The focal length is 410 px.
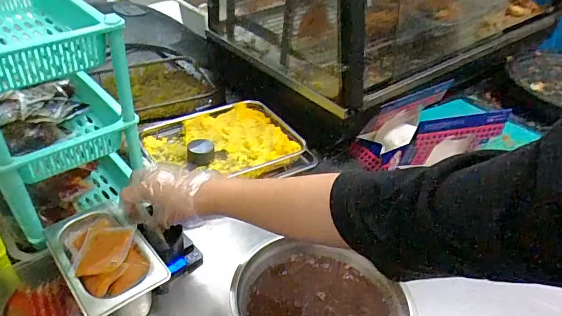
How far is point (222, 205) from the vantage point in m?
0.52

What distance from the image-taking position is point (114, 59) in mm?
507

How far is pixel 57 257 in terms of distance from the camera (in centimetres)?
48.6

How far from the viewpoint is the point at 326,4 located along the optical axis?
3.514 ft

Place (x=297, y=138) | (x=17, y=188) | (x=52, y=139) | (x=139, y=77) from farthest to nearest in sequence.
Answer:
1. (x=139, y=77)
2. (x=297, y=138)
3. (x=52, y=139)
4. (x=17, y=188)

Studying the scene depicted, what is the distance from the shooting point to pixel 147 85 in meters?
1.00

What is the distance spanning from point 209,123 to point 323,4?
1.477ft

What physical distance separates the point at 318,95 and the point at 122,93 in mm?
410

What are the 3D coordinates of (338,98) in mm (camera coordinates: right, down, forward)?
(108, -113, 815)

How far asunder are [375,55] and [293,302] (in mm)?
607

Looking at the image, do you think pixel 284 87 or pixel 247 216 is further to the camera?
pixel 284 87

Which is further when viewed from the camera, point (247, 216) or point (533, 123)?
point (533, 123)

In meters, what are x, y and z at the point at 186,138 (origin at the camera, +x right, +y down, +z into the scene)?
(-0.201, -0.041, 0.846)

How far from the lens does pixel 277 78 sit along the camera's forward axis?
89.2cm

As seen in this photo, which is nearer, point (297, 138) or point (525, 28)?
point (297, 138)

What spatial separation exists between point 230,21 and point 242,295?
0.67 meters

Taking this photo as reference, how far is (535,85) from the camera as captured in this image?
1.10 m

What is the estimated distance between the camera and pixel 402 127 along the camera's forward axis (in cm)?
88.3

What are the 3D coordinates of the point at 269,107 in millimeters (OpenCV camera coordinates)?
(-29, -113, 933)

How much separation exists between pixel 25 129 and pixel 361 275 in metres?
0.55

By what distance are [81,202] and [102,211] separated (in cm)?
14.4

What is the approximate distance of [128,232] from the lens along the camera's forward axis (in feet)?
1.77

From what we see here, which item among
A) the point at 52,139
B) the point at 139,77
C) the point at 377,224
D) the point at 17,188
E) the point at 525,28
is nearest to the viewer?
the point at 377,224
